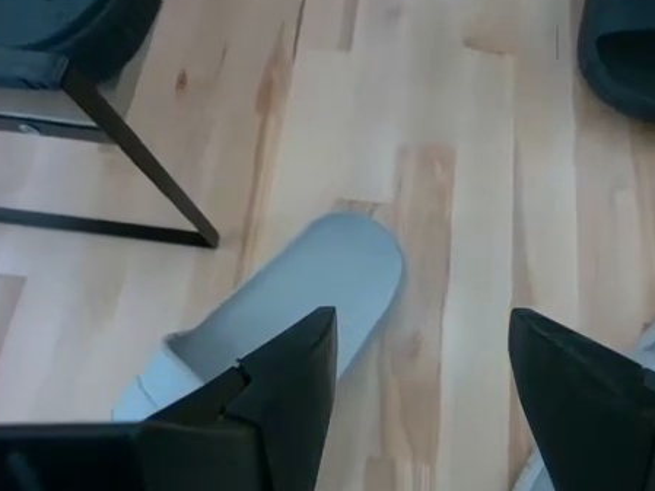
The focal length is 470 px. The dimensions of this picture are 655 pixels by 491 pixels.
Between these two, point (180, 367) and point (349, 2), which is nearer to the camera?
point (180, 367)

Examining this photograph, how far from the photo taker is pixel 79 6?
0.543ft

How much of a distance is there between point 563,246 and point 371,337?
15.1 centimetres

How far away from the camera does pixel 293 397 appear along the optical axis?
0.237 feet

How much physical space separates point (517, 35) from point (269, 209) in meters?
0.24

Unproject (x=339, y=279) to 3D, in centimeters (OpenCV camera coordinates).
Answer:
(0.8, 2.1, 29.7)

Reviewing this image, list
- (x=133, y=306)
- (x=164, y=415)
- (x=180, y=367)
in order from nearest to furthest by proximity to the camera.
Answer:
(x=164, y=415), (x=180, y=367), (x=133, y=306)

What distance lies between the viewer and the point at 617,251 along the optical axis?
0.31 metres

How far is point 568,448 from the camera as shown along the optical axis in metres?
0.07

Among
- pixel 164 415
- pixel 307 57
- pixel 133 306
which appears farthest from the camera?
pixel 307 57

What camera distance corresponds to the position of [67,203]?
13.93 inches

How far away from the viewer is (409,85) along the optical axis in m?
0.36

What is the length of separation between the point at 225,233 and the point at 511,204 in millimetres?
203

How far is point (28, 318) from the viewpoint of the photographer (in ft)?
1.09

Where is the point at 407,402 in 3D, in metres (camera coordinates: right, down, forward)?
(0.051, 0.100, 0.296)

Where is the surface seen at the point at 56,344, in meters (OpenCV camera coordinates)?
(-0.174, 0.064, 0.325)

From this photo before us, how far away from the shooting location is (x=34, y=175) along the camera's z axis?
14.26 inches

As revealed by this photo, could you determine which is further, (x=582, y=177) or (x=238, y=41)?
(x=238, y=41)

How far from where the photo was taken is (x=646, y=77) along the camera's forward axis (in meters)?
0.32

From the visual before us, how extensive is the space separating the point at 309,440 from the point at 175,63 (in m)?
0.37

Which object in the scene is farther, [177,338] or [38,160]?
[38,160]

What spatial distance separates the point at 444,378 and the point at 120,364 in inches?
8.19

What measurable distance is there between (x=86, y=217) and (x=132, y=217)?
0.103 feet
